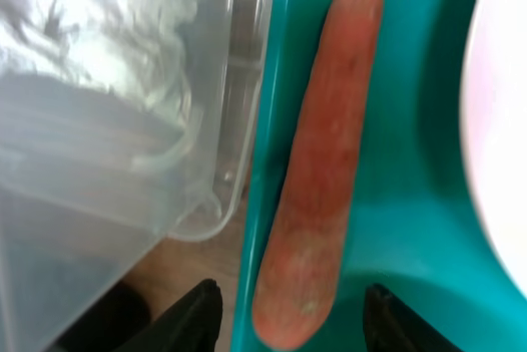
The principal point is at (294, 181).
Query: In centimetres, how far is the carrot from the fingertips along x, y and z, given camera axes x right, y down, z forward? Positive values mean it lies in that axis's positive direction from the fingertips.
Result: 0.2, 0.2, 1.1
